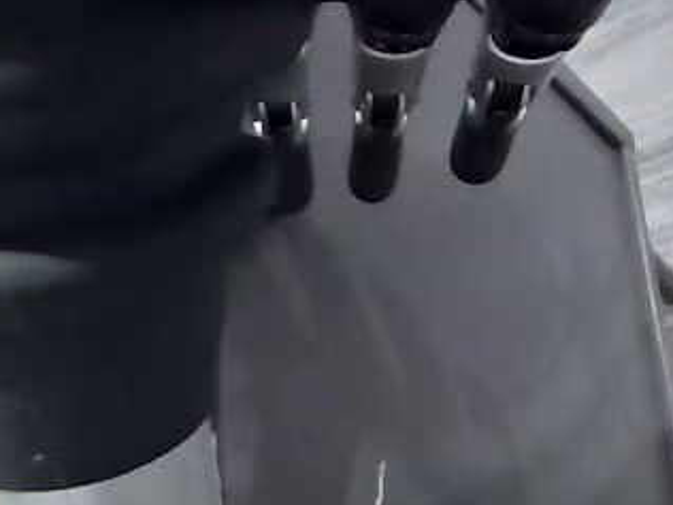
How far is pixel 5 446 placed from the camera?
0.051m

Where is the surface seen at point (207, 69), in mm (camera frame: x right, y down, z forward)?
(-10, -14, 50)

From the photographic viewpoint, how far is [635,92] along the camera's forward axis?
708 millimetres

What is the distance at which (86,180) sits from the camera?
0.047 m

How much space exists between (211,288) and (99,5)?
0.083ft

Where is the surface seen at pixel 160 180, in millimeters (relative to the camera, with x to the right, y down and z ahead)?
(-14, -6, 51)

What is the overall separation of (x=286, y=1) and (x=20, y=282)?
0.101 ft

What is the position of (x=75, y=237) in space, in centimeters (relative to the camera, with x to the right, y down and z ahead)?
(-2.0, -0.1, 4.8)

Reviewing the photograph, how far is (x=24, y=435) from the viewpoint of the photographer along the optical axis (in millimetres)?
51

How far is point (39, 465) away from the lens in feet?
0.171

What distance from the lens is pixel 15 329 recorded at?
0.048 metres

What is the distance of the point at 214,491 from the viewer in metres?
0.065

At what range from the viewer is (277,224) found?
16.8cm

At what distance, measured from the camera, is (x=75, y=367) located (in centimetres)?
5.0
